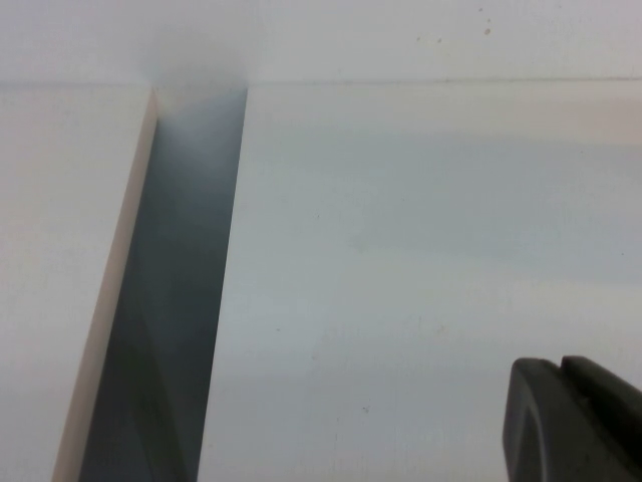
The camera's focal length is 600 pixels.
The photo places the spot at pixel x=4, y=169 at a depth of 0.438 m.
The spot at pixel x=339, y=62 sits 0.563 m from the camera.
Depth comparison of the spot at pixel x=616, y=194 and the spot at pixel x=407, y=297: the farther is the spot at pixel x=616, y=194.
